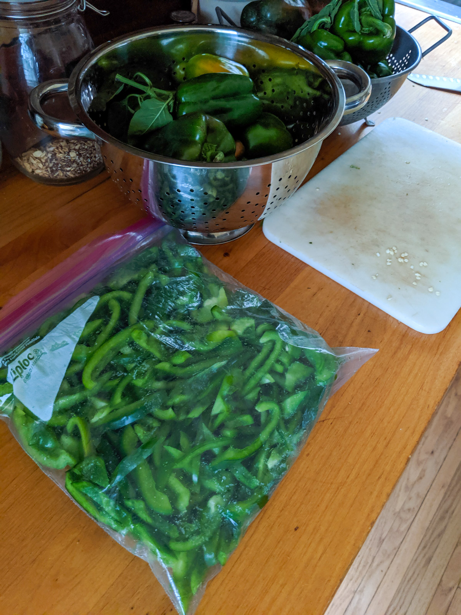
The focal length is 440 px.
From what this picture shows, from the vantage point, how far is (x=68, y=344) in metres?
0.46

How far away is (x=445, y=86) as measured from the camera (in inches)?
41.7

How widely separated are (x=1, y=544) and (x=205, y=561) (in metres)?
0.20

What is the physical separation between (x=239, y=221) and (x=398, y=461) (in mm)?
357

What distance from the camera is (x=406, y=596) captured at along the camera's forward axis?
1090 millimetres

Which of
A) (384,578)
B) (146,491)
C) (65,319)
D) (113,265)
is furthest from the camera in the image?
(384,578)

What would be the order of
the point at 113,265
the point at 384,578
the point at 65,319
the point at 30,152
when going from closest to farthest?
the point at 65,319 → the point at 113,265 → the point at 30,152 → the point at 384,578

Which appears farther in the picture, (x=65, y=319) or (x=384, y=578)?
(x=384, y=578)

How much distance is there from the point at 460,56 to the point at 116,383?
1.28 meters

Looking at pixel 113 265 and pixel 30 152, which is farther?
pixel 30 152

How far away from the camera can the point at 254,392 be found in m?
0.46

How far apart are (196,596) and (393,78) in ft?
2.67

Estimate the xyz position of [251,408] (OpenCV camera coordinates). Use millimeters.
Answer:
(22, 105, 453)

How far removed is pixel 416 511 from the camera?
120 cm

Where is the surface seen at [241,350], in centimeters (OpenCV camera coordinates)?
(1, 5, 49)

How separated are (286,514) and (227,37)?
0.67 meters

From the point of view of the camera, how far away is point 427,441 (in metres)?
1.28

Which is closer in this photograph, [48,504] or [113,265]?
[48,504]

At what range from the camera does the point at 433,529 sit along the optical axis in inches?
46.1

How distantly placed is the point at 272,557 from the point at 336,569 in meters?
0.06

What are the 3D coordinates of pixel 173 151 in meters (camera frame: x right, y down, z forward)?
(-0.07, -0.18, 0.51)

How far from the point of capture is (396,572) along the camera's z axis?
112 centimetres

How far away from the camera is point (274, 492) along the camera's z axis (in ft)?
1.54
